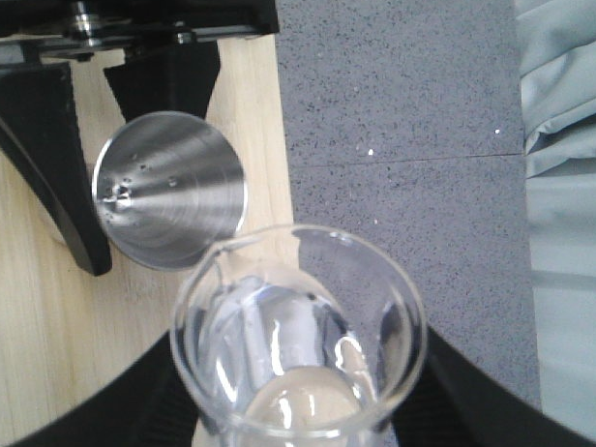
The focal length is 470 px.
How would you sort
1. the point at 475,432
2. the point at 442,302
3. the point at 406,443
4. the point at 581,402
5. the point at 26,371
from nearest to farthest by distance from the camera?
the point at 475,432 → the point at 406,443 → the point at 26,371 → the point at 442,302 → the point at 581,402

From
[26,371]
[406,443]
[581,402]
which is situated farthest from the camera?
[581,402]

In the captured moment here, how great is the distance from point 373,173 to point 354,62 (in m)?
0.091

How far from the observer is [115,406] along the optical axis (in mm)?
77

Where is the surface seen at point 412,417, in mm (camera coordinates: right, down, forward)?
(23, 40, 98)

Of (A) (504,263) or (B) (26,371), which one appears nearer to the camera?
(B) (26,371)

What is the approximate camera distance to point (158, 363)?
0.300 ft

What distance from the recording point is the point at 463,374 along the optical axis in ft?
0.282

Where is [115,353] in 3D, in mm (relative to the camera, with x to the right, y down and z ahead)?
(-98, 70, 259)

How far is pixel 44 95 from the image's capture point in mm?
128

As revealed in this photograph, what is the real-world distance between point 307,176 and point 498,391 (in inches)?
11.07

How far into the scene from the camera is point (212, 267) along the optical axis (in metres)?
0.114

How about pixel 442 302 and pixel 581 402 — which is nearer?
pixel 442 302

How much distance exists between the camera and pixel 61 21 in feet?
0.432

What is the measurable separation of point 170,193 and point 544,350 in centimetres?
52.0

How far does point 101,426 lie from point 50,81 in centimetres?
9.5

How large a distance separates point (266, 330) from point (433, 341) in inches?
1.84

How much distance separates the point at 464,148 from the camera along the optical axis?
46.4 cm

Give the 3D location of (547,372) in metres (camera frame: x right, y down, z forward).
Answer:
(0.278, 0.166, 0.534)

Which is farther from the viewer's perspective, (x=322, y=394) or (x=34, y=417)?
(x=34, y=417)

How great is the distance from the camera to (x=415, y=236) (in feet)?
1.389

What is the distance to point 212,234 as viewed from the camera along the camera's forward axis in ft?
0.492

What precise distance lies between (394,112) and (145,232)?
30.4 cm
